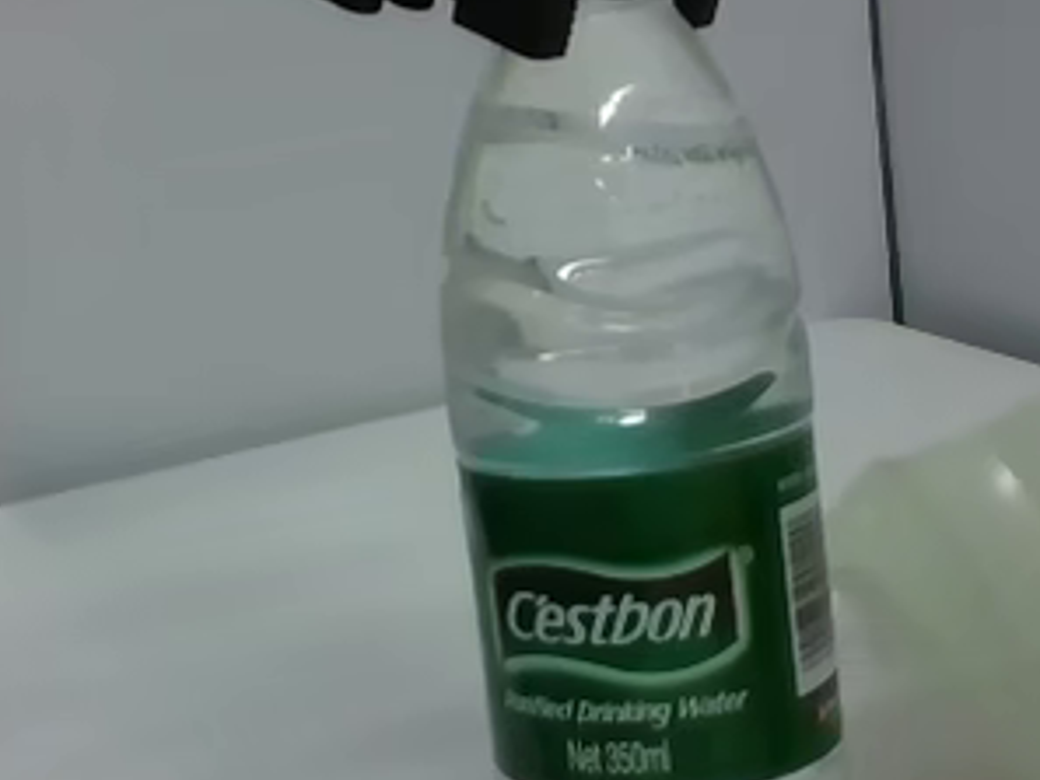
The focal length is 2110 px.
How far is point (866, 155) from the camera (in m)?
0.925
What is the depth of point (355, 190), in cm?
86.6
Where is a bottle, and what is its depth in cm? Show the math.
Pixel: (628, 365)
Endpoints: (452, 425), (811, 391)
Span in the image = √((811 - 452)² + (425 - 391)²) = 361 px
Physical span ≈ 6.0 cm
Depth = focal length · physical span / span in the image = 2110 · 6.0 / 361 = 35.1 cm
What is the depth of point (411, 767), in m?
0.541
